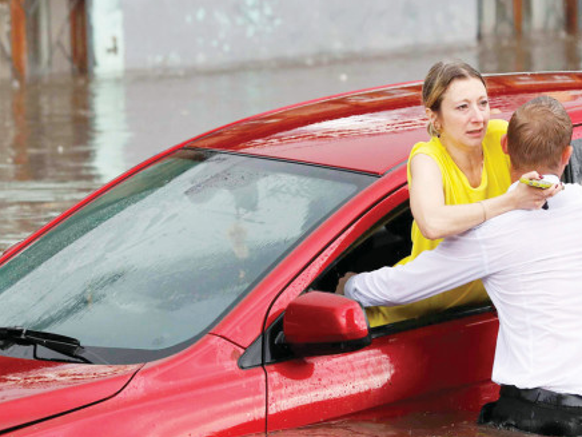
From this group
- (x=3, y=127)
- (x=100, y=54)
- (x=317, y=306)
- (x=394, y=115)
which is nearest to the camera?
(x=317, y=306)

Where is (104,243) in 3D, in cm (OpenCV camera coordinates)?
(-54, 7, 1103)

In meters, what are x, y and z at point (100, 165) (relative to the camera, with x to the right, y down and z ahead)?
(-1.30, -0.36, 26.11)

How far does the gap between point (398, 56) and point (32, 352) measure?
31837 mm

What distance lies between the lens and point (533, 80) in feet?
39.5

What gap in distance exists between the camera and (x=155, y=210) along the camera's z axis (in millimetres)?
11125

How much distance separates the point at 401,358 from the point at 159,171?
1652 millimetres

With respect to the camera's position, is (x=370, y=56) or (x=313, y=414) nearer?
(x=313, y=414)

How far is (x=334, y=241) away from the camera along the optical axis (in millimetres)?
10196

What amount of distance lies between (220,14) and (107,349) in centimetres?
3045

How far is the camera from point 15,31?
38.7m

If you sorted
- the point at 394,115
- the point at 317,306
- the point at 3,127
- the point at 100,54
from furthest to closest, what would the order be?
the point at 100,54 → the point at 3,127 → the point at 394,115 → the point at 317,306

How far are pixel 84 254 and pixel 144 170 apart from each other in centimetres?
87

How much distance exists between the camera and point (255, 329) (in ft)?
32.2

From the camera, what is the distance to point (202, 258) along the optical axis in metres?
10.5

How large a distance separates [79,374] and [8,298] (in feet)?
4.26

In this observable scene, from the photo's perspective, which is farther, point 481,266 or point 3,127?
point 3,127

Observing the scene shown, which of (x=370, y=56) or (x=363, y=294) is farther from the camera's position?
(x=370, y=56)

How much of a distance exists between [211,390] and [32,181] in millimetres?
15246

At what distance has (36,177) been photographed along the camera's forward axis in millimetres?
25183

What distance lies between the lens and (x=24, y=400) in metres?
9.37

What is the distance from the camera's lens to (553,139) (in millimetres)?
10259

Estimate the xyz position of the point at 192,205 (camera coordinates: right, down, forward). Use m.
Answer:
(-0.28, -0.04, 10.99)
